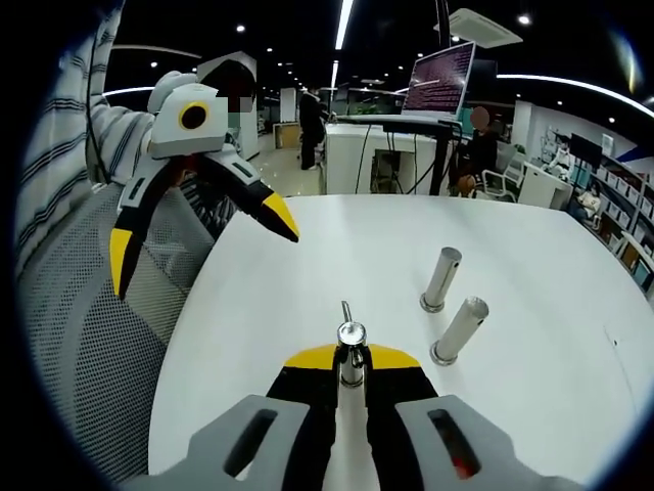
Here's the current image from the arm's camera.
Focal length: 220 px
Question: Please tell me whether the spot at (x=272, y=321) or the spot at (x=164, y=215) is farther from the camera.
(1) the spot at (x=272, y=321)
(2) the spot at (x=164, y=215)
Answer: (2)

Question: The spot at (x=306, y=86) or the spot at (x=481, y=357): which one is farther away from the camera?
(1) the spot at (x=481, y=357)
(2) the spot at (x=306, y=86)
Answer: (2)

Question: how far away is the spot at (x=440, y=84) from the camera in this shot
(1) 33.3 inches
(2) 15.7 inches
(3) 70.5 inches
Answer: (2)

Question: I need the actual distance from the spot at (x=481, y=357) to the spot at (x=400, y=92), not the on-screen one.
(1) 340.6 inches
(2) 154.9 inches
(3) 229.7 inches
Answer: (3)

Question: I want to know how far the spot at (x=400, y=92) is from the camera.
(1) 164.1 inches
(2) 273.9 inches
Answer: (1)

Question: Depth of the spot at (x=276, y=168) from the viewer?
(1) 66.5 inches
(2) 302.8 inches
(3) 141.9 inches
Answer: (3)

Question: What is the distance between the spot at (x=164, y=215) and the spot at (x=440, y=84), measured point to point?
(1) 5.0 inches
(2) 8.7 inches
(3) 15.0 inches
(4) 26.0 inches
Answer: (4)

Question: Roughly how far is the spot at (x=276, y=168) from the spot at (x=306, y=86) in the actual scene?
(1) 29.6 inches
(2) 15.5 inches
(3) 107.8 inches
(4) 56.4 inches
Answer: (3)

